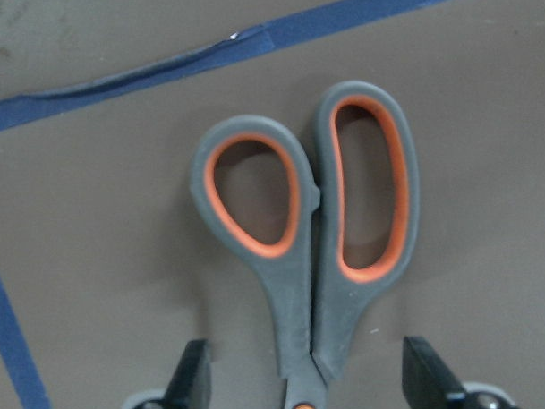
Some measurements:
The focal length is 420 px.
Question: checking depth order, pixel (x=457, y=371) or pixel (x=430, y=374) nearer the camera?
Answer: pixel (x=430, y=374)

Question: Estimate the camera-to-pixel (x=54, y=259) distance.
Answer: 14.4 centimetres

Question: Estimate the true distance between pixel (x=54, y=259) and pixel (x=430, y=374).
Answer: 12.8 centimetres

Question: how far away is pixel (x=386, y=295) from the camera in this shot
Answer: 15.7 centimetres

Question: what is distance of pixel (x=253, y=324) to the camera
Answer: 15.4 centimetres

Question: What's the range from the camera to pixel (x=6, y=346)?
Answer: 14.6 centimetres

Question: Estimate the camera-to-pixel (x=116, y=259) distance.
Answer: 14.6 centimetres

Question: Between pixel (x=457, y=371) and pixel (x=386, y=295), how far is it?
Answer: 4.4 centimetres

